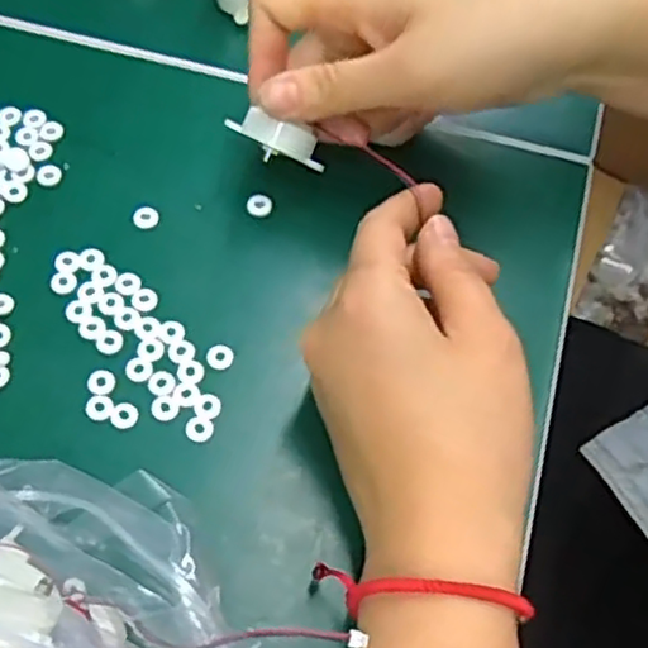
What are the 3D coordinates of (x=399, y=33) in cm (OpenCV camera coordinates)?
(2.8, -11.0, 32.8)

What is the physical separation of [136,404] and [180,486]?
39 millimetres

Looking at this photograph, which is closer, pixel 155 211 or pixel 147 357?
pixel 147 357

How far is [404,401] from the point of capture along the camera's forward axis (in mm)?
260

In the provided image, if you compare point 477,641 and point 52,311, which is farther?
point 52,311

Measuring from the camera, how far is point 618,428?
40.6 cm

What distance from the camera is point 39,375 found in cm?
32.5

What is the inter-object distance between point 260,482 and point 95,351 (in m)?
0.088

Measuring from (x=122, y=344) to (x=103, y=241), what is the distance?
53 millimetres

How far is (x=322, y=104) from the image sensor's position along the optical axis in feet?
1.090

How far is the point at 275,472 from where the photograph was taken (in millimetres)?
316

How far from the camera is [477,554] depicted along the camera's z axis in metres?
0.245

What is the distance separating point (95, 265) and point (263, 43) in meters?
0.117

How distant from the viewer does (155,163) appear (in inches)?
15.00

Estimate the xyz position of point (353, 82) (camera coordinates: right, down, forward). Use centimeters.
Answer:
(1.0, -9.2, 32.7)

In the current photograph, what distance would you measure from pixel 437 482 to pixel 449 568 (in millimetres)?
26

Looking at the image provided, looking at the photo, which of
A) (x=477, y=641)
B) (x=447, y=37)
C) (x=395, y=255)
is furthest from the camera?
(x=447, y=37)

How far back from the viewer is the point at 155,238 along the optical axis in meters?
0.361

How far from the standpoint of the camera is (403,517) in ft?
0.835

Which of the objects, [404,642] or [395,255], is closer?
[404,642]

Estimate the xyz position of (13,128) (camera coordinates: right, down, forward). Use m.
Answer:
(-0.146, -0.092, 0.381)

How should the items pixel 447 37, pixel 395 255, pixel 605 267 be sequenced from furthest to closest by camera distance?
1. pixel 605 267
2. pixel 447 37
3. pixel 395 255

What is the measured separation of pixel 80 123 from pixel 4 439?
161mm
